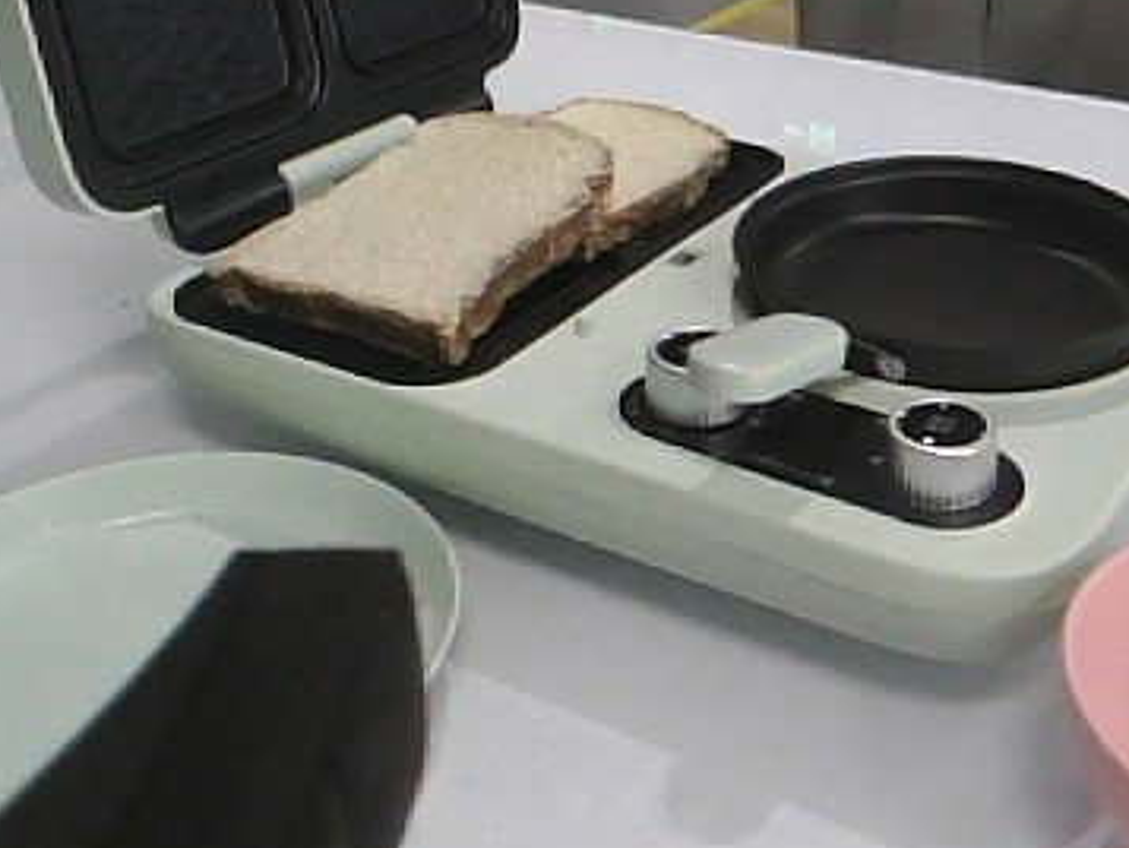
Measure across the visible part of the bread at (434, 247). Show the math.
True size: about 13.2 cm
Edge pixels: (314, 324), (600, 143)
Apparent size = sqrt((600 - 314)^2 + (324 - 143)^2) = 338 px
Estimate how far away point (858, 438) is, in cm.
47.7
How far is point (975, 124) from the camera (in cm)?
91.3
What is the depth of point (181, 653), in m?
0.090
